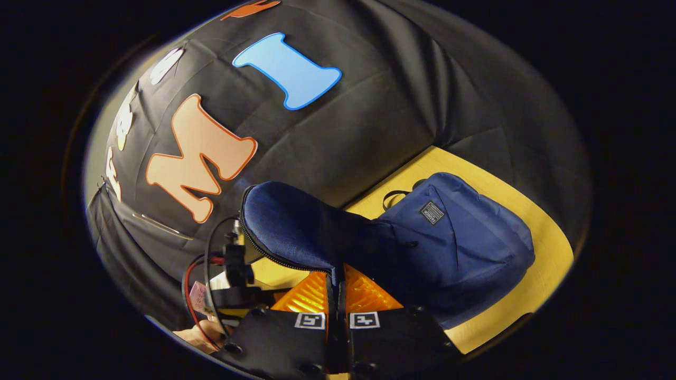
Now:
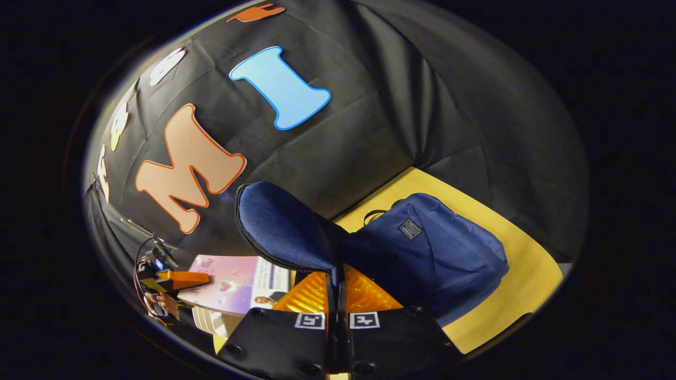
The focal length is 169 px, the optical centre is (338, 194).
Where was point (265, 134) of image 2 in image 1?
[276, 116]
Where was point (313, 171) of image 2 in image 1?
[328, 151]
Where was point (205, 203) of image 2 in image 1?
[217, 191]
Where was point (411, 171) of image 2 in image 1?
[432, 150]
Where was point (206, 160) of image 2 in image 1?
[216, 147]
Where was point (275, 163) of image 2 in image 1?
[287, 144]
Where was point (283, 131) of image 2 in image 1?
[294, 111]
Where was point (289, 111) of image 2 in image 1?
[298, 91]
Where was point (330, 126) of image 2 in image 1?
[344, 104]
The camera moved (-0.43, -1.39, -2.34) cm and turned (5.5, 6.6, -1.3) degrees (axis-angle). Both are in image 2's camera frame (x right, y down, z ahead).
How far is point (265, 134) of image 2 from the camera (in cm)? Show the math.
Same point in image 1: (276, 116)
Lens distortion: too large to triangulate
Depth by eye: about 35.7 cm
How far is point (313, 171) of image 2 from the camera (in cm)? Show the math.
Same point in image 1: (328, 151)
Lens distortion: too large to triangulate
Depth by eye: about 42.7 cm
